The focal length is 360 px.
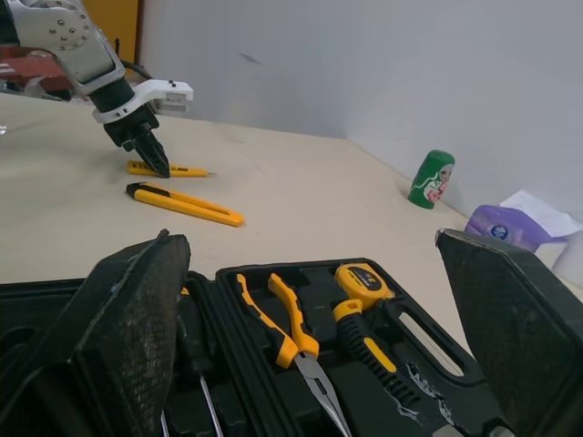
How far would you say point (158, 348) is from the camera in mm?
73

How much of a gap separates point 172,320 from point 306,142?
0.809 metres

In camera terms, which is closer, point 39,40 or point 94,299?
point 94,299

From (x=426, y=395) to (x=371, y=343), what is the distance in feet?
0.170

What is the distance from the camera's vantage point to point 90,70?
400mm

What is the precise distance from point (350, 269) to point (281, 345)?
133 millimetres

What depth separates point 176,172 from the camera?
51.0 cm

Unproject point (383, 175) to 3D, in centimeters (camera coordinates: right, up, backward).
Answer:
(20.7, 10.1, -80.8)

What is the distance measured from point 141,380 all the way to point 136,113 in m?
0.444

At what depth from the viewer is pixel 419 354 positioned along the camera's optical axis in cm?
29.1

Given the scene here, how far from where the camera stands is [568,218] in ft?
1.901

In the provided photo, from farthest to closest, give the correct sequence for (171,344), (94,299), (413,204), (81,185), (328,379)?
(413,204), (81,185), (328,379), (171,344), (94,299)

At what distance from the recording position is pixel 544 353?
0.060m

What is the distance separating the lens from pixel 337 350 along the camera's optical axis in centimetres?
28.7

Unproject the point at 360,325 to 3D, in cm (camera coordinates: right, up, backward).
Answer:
(5.7, -8.7, -29.7)

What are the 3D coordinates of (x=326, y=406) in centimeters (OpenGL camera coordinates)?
(2.2, -11.9, -22.8)

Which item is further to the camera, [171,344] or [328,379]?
[328,379]

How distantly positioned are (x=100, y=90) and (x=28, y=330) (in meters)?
0.297

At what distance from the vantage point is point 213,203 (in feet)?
1.558

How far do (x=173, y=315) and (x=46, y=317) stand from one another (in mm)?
206

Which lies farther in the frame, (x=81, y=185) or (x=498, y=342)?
(x=81, y=185)

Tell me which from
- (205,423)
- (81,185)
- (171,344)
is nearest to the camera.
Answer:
(171,344)

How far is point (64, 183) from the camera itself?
41.6 centimetres
